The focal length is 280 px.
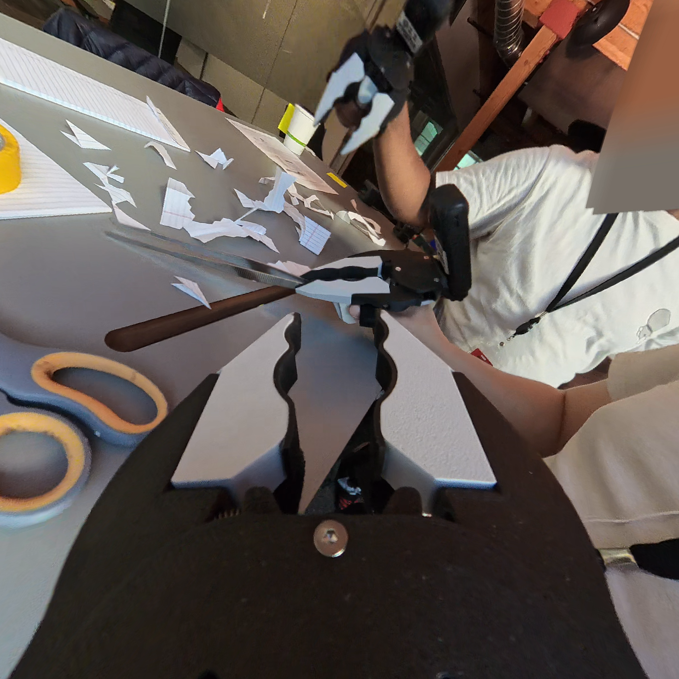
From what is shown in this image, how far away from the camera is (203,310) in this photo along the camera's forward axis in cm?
25.6

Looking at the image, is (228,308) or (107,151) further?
(107,151)

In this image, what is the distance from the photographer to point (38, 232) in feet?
0.700

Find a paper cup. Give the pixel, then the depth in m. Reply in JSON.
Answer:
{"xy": [299, 128], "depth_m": 0.878}

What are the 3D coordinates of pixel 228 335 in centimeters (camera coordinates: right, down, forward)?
(-9.8, -0.4, 25.2)

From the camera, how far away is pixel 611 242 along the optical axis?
0.488 metres

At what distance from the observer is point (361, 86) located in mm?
355

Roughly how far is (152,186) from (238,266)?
0.529ft

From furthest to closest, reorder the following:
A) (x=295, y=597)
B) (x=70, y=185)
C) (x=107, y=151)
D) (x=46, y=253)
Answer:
(x=107, y=151) → (x=70, y=185) → (x=46, y=253) → (x=295, y=597)

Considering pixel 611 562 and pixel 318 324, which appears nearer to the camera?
pixel 611 562

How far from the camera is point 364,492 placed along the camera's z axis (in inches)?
9.23

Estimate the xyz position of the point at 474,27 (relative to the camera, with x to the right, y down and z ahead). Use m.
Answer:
(2.012, -4.659, 4.247)

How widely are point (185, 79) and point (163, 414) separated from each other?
48.03 inches

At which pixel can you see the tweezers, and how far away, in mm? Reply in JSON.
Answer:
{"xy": [220, 259], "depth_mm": 311}

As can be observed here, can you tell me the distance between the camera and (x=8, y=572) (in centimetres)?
11.0

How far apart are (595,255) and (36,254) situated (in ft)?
2.407

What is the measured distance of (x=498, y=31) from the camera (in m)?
3.065

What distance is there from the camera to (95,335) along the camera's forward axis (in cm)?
18.8

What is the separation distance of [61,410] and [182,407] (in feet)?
0.387
